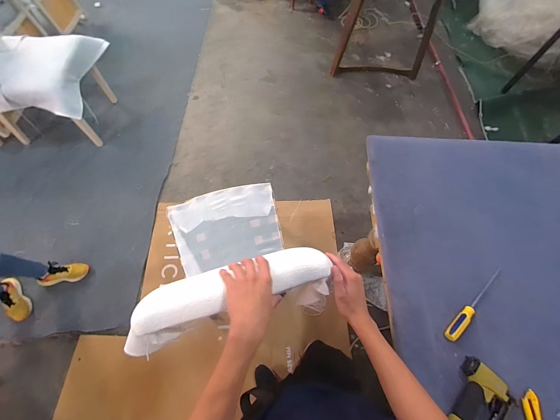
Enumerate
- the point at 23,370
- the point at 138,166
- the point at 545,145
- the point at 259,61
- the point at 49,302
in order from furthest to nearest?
the point at 259,61 > the point at 138,166 > the point at 49,302 > the point at 23,370 > the point at 545,145

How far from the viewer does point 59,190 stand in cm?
176.8

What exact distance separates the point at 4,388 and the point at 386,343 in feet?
5.89

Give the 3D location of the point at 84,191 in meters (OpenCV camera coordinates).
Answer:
(-1.258, -0.121, 1.733)

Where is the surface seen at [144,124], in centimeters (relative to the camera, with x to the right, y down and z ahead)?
(-103.1, -64.8, 203.0)

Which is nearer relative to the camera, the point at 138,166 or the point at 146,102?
the point at 138,166

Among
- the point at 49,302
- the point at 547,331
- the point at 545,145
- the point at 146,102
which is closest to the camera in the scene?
the point at 547,331

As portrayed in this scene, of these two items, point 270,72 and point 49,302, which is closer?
point 49,302

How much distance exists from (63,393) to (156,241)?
0.81 m

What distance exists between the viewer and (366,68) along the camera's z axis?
2.37 metres

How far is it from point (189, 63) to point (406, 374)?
2684 millimetres

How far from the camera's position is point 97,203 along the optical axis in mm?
1685

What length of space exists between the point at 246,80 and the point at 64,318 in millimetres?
2084

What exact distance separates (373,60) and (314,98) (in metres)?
0.78

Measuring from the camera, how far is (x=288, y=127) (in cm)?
204.8

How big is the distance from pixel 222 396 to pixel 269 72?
2.44 metres

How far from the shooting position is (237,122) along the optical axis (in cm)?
206.8

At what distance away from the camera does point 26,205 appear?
67.57 inches

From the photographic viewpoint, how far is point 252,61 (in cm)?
240.6

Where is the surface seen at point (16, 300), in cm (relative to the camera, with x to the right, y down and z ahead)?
(-136.9, 46.6, 141.1)

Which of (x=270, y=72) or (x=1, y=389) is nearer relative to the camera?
(x=1, y=389)

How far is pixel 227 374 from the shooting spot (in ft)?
1.27

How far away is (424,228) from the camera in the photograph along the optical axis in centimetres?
91.2
